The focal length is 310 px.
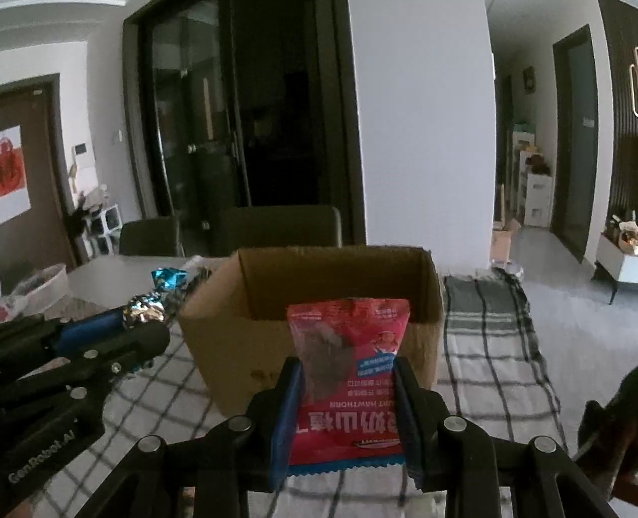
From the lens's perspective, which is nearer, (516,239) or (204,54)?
(204,54)

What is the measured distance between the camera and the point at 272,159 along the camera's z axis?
1.652 meters

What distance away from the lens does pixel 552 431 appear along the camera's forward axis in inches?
8.68

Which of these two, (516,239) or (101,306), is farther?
(516,239)

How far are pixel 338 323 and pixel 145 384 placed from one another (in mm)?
396

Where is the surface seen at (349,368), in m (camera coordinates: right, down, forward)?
(0.011, 0.041, 0.112)

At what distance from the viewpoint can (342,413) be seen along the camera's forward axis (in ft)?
0.326

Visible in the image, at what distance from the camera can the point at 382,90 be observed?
117.2 centimetres

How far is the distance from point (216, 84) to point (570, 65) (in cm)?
315.1

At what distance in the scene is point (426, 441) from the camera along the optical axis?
0.215 ft

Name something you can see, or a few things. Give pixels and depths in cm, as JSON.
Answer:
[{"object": "red snack packet", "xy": [349, 383], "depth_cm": 10.7}, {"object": "open cardboard box", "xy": [253, 346], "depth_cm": 25.0}, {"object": "checked tablecloth", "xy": [488, 353], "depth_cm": 36.2}]

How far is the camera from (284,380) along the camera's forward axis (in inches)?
3.82

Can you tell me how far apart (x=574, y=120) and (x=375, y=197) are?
99.14 inches

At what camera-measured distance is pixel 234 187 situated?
175.5 centimetres

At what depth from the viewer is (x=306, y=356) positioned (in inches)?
4.95

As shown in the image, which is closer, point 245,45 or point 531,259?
point 245,45

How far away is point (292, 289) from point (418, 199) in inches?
42.84

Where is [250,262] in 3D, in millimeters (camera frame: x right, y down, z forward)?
(-86, 4, 387)
